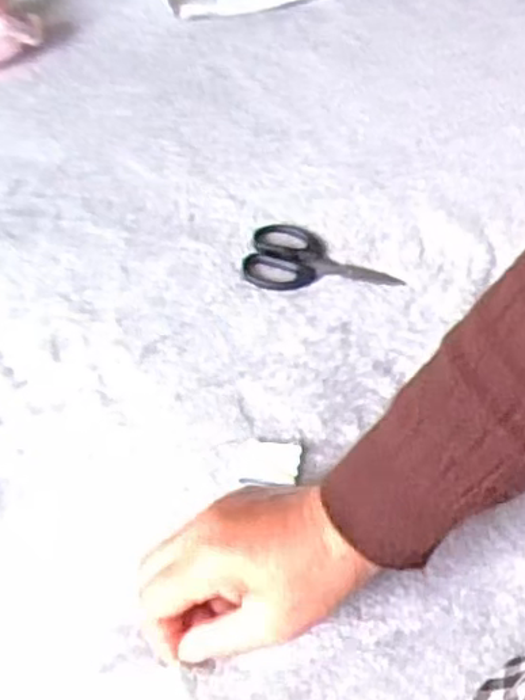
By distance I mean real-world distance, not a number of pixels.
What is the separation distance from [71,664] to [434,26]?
2.045ft

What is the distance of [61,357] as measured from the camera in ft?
1.857

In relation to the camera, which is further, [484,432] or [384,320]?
[384,320]

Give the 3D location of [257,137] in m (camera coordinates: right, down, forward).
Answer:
(-0.003, -0.181, 0.713)

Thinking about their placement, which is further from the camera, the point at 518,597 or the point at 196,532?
the point at 518,597

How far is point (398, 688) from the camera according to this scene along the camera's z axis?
0.416m

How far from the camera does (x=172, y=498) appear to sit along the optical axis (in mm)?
493

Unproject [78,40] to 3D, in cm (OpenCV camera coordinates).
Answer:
(-17.3, -29.5, 81.6)

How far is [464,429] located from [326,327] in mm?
241

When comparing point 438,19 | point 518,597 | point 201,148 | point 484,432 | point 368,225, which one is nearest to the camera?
point 484,432

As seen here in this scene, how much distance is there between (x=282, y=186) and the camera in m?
0.667

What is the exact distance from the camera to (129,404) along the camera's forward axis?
21.12 inches

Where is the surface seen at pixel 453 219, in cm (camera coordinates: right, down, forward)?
(14.9, -10.1, 63.3)

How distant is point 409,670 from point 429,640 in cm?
2.0

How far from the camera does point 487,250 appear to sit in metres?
0.612

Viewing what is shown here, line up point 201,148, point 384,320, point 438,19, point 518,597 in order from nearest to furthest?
point 518,597
point 384,320
point 201,148
point 438,19

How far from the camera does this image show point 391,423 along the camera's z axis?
38.7 centimetres

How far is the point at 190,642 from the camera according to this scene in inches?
16.72

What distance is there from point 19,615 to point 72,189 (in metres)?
0.346

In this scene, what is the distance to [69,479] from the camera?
0.505 metres

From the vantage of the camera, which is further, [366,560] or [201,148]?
[201,148]

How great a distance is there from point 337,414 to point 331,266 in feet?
0.440

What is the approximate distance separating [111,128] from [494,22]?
36.5cm
